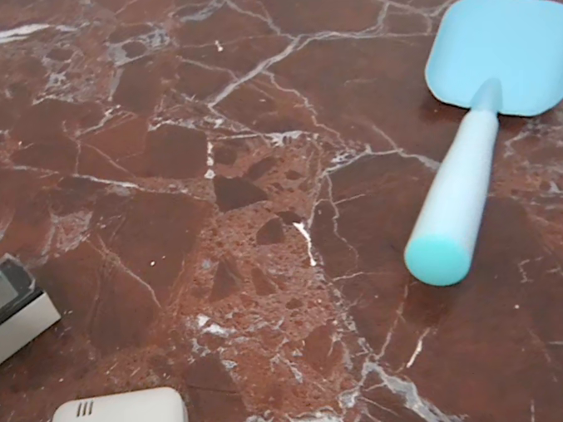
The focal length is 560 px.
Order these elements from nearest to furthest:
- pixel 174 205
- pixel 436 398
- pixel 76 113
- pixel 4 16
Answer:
pixel 436 398, pixel 174 205, pixel 76 113, pixel 4 16

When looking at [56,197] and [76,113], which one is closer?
[56,197]

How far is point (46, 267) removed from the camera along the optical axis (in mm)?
277

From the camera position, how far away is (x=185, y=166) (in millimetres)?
318

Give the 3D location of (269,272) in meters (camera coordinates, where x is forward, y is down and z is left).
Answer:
(0.268, 0.029, 0.007)

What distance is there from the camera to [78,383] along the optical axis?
233mm

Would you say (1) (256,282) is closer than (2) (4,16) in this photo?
Yes

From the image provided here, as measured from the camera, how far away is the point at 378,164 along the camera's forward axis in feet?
1.018

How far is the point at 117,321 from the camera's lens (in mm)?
254

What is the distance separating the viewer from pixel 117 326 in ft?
0.827

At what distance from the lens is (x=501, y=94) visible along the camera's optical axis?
0.328m

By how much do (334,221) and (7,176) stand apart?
192 mm

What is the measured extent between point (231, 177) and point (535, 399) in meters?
0.175

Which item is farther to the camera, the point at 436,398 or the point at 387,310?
the point at 387,310

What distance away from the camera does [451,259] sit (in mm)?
235

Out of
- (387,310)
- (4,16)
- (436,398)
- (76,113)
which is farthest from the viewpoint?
(4,16)

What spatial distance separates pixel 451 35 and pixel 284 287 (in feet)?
0.574

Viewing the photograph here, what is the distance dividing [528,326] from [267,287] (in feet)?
0.363

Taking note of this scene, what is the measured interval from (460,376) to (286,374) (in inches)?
2.73

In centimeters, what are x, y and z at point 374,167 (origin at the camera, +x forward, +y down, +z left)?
(30.9, -1.9, -4.6)

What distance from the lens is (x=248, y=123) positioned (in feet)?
1.110

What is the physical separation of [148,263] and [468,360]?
152 mm

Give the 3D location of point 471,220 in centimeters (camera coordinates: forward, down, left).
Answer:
(24.8, 0.6, -7.7)
